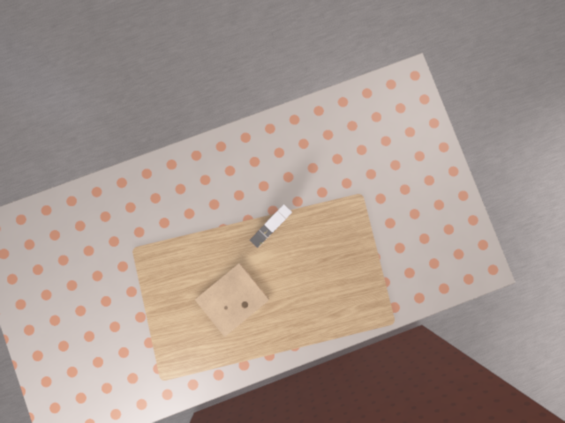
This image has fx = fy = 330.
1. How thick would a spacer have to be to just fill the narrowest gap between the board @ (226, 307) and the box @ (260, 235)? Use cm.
5.3 cm
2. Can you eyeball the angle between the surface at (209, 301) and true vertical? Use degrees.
90°
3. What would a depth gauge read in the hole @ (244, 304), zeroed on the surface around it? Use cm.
0.9 cm
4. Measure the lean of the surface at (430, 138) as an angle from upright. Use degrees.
90°
